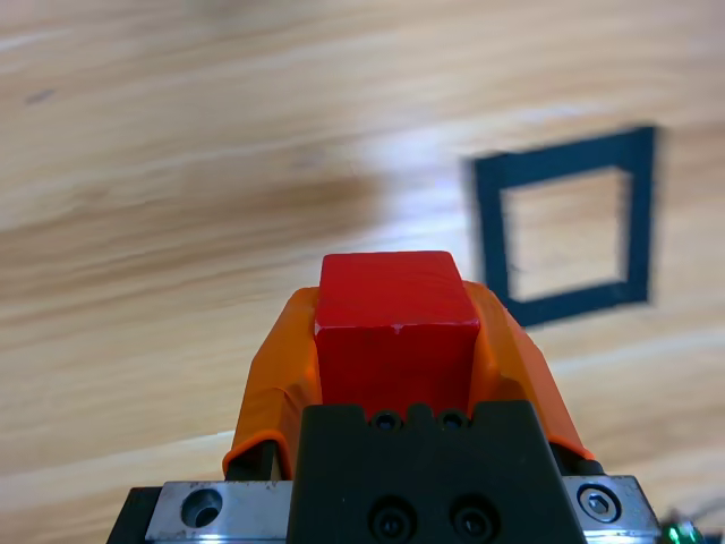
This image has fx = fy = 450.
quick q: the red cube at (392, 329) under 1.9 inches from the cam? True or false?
False
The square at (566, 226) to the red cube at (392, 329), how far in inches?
About 6.7 inches
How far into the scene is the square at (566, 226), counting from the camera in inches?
About 9.3 inches
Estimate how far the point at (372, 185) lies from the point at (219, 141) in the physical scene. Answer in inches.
About 3.0 inches
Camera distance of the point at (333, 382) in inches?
About 4.5 inches
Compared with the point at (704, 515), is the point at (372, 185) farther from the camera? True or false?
False
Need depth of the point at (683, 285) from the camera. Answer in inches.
About 10.0 inches
